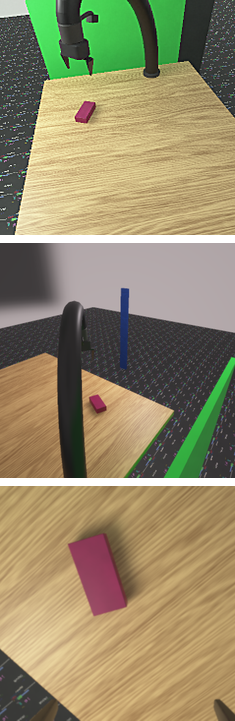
Judging by eye, the block at column 98, row 574 is 35.6 cm from the camera.
The distance of the block at column 98, row 574 from the spot at pixel column 229, row 491 is about 22.3 cm.
The camera is separated from the spot at pixel column 127, row 555 by 37.5 cm.
